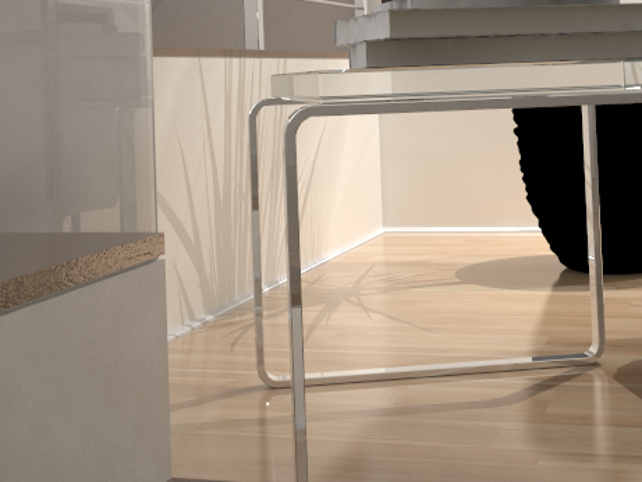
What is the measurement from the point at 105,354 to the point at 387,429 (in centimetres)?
75

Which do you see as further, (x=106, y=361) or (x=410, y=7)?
(x=410, y=7)

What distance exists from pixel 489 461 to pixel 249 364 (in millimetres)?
544

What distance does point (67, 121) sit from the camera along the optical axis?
1.01 meters

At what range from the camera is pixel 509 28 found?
1135 millimetres

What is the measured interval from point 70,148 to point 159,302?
30cm

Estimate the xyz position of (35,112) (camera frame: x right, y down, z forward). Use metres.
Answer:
(-0.23, -0.10, 1.00)

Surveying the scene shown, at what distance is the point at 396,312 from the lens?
6.80ft

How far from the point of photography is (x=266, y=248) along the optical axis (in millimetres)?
2348

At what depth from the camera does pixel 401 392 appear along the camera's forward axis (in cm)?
157

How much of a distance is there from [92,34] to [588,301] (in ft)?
4.15

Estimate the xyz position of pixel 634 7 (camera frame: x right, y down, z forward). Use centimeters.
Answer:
(31, -22, 116)

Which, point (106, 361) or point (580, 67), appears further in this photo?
point (580, 67)

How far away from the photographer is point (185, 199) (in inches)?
78.6

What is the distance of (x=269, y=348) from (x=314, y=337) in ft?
0.30

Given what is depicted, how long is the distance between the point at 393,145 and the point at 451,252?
470 millimetres

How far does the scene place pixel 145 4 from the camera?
3.75ft

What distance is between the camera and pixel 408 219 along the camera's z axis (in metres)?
3.10

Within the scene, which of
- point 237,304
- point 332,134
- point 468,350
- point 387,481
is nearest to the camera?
point 387,481

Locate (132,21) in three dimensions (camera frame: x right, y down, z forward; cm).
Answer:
(-17, -20, 112)

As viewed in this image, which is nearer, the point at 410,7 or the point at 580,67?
the point at 580,67

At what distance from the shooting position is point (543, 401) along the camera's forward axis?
58.9 inches

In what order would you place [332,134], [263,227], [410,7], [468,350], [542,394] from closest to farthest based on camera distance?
1. [410,7]
2. [542,394]
3. [468,350]
4. [263,227]
5. [332,134]
